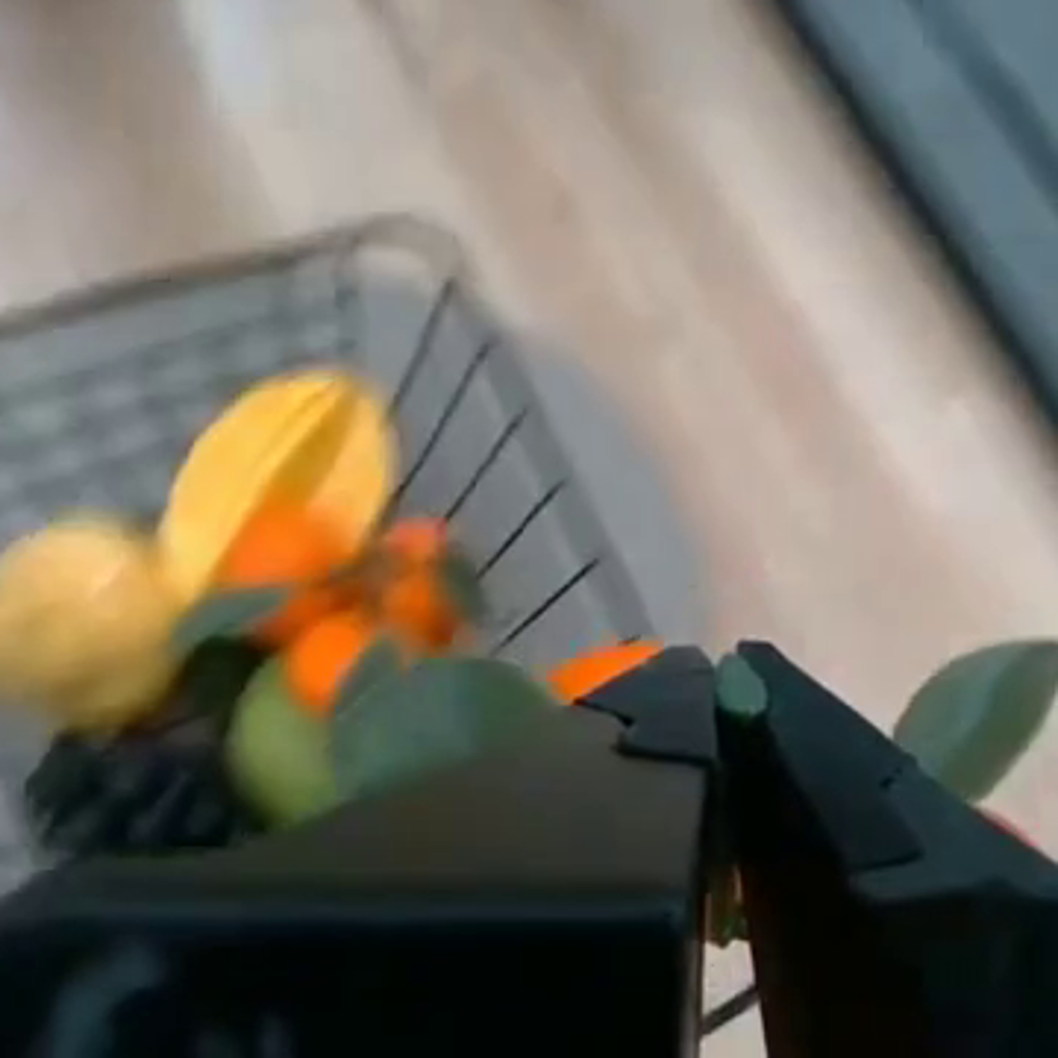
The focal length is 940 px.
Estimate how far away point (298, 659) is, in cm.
31.3
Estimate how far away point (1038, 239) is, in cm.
185.6
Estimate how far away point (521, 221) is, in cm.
50.2
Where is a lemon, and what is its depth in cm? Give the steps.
Location: (66, 627)
Opposite edges: (43, 712), (110, 517)
Span in pixels = √((110 - 43)² + (712 - 517)²) = 206 px
True span ≈ 7.2 cm
Depth = focal length × true span / span in pixels = 940 × 7.2 / 206 = 32.9 cm
